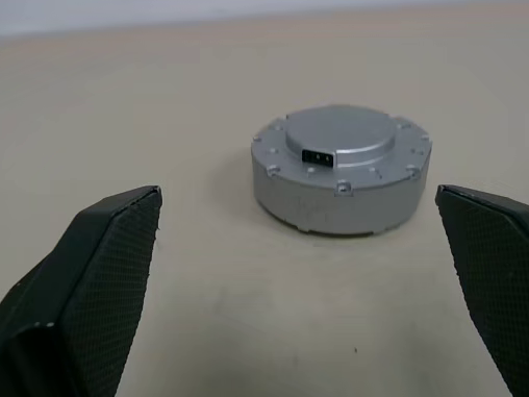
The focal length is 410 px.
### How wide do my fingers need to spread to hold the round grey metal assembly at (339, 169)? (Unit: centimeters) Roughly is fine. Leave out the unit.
8

